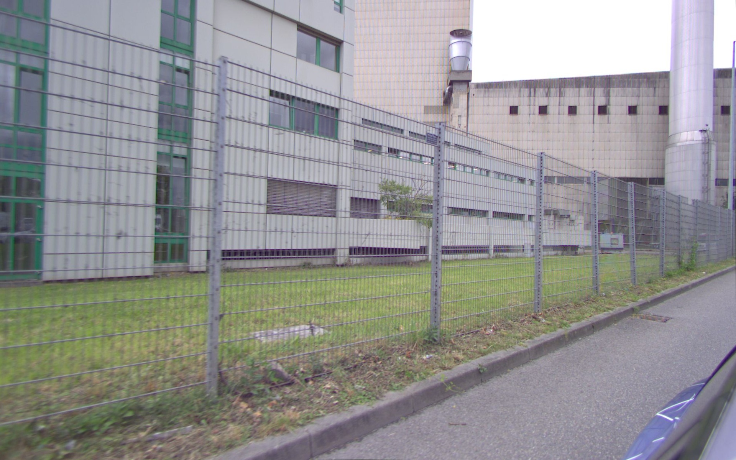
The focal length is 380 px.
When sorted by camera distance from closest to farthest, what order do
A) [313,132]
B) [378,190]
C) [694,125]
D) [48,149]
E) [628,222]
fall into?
1. [313,132]
2. [378,190]
3. [628,222]
4. [48,149]
5. [694,125]

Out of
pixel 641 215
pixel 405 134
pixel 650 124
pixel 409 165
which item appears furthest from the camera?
pixel 650 124

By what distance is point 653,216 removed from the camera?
10.1m

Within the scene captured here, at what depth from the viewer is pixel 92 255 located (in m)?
12.9

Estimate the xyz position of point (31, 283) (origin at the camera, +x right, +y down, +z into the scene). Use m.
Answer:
(-10.24, 1.73, 11.76)

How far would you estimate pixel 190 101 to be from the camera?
2588 mm

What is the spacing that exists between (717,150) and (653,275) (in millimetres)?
65549

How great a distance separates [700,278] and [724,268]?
4624 mm

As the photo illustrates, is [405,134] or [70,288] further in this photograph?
[70,288]

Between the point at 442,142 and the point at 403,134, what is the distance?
62 cm

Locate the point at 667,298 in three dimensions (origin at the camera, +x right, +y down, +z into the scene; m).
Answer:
(6.68, 1.53, 8.36)

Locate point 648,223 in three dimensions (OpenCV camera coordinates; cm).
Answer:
(756, -6, 1007)

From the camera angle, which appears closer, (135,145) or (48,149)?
(48,149)

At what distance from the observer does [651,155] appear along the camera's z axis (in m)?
65.0

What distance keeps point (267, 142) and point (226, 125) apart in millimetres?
15705

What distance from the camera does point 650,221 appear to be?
32.3 feet

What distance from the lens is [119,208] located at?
13.4m

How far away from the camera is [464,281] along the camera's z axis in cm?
844

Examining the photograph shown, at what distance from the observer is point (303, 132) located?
3211 mm

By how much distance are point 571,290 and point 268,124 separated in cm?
764

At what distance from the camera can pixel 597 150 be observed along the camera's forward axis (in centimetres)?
6577

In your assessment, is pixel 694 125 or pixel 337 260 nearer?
pixel 337 260

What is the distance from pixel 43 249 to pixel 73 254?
0.81 meters
